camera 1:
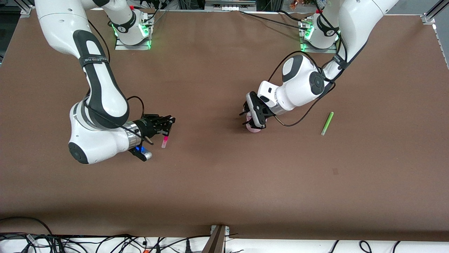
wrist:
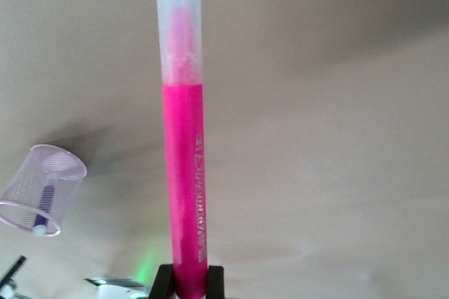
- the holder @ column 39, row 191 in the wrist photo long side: 13 centimeters.
